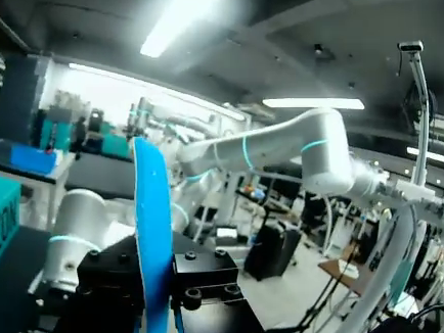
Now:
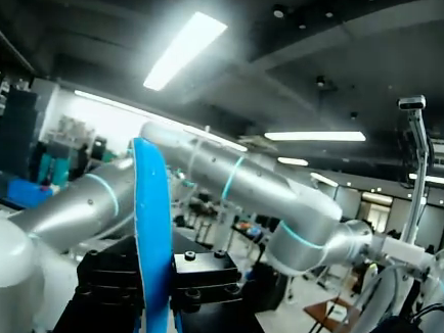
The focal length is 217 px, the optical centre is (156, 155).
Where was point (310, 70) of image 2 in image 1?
[308, 38]
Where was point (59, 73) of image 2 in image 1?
[53, 47]
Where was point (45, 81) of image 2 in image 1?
[38, 56]
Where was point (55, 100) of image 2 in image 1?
[50, 74]
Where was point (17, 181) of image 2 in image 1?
[20, 147]
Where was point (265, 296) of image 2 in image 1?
[271, 260]
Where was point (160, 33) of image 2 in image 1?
[156, 0]
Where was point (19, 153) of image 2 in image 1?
[21, 121]
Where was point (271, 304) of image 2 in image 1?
[278, 269]
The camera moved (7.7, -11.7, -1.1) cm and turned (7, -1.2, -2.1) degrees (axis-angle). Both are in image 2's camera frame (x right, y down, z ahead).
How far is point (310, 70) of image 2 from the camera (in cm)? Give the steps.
Same point in image 1: (308, 38)
Lens distortion: too large to triangulate
Depth ≈ 224.7 cm
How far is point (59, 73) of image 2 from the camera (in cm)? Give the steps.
Same point in image 1: (53, 47)
Lens distortion: too large to triangulate
Depth ≈ 433.0 cm
